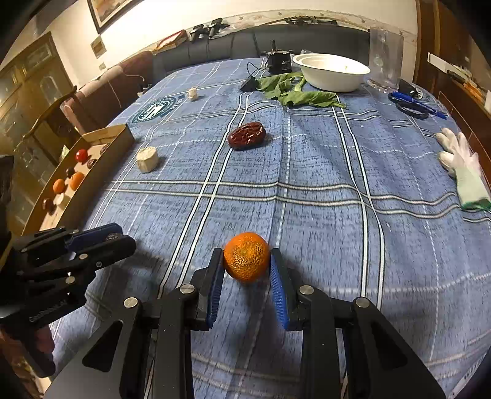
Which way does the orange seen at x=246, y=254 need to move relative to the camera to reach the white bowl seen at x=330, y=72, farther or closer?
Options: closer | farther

farther

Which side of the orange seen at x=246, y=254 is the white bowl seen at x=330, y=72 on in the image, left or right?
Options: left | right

right

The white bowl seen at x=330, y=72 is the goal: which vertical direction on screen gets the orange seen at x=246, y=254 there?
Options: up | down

up

